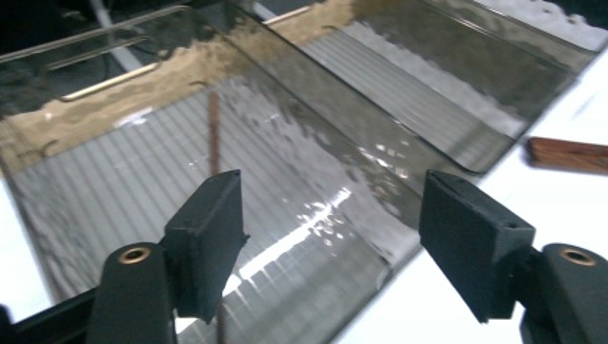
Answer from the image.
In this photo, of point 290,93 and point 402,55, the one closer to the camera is point 290,93.
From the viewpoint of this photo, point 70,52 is 22.4 centimeters away.
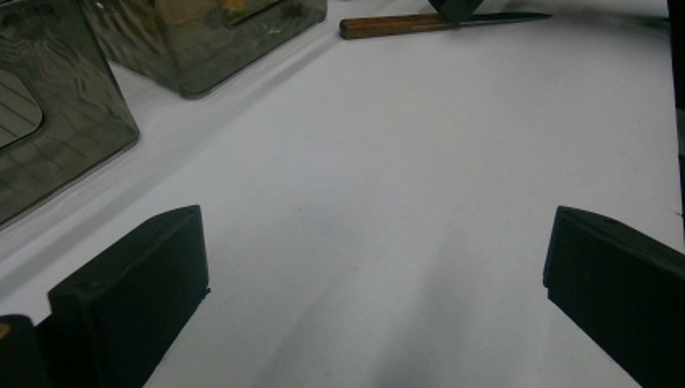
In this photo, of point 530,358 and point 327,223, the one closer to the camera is point 530,358.
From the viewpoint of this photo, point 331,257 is 15.2 centimeters away.
